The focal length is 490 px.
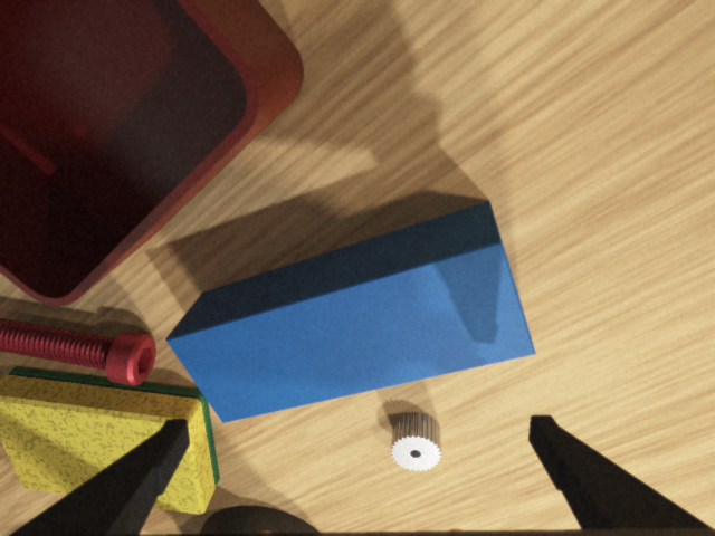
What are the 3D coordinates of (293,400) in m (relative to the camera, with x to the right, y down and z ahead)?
(-0.026, 0.054, 0.199)

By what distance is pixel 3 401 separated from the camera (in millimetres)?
246

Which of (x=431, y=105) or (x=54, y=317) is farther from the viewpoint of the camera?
(x=54, y=317)

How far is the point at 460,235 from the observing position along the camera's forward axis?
0.558 ft

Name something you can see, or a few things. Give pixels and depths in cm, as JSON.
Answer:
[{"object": "sponge", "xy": [98, 429], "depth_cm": 24.6}, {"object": "gear", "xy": [416, 441], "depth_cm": 23.2}, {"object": "block", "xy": [358, 318], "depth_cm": 17.6}, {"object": "bin", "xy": [123, 124], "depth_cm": 19.0}, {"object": "bolt", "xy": [83, 348], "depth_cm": 23.1}]

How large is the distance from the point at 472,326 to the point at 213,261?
117 mm

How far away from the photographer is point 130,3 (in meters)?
0.168

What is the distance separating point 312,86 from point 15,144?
12.7 centimetres

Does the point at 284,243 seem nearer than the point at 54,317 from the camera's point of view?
Yes

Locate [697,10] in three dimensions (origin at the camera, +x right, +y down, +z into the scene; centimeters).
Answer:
(10.4, -7.9, 15.0)

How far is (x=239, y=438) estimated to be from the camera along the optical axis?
27.1cm

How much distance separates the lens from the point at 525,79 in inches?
6.52

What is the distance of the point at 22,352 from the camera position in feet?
0.769

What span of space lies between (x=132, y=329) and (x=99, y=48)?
13.0 cm

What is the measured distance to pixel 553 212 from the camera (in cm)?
18.6

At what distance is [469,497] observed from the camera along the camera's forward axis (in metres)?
0.268

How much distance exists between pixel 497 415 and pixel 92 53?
9.11 inches

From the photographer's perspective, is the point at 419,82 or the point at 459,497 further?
the point at 459,497
